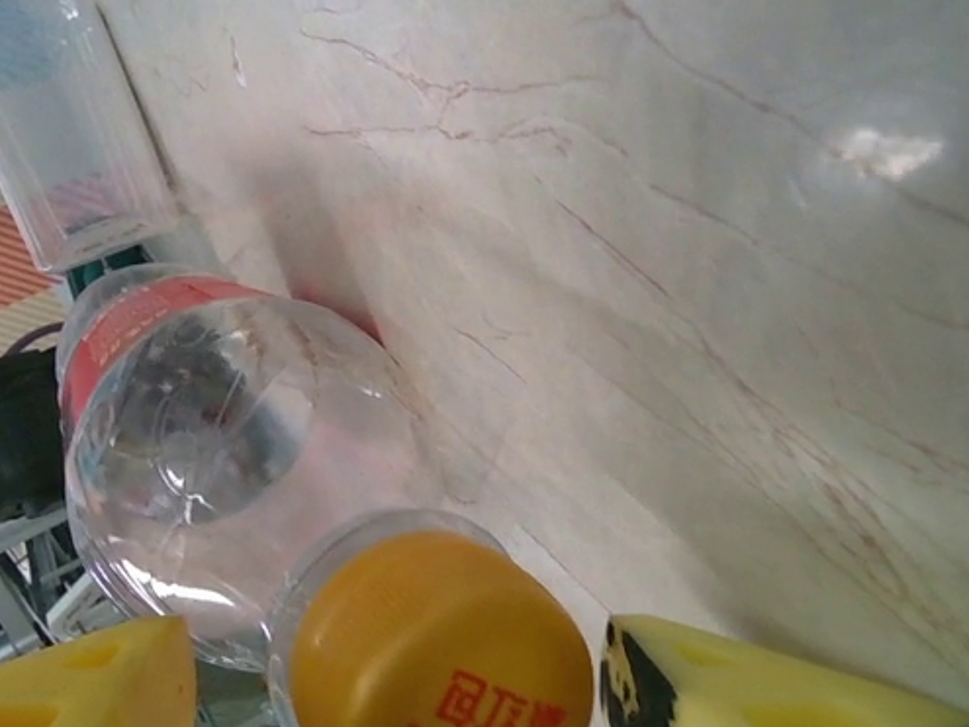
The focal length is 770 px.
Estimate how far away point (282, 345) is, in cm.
12.8
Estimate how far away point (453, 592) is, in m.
0.074
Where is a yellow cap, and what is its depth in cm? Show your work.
Location: (443, 675)
Edge pixels: (290, 681), (592, 681)
Apparent span = 592 - 290 = 302 px
True span ≈ 3.0 cm
Distance from the camera = focal length · true span / apparent span = 770 · 3.0 / 302 = 7.6 cm
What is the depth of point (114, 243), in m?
0.294
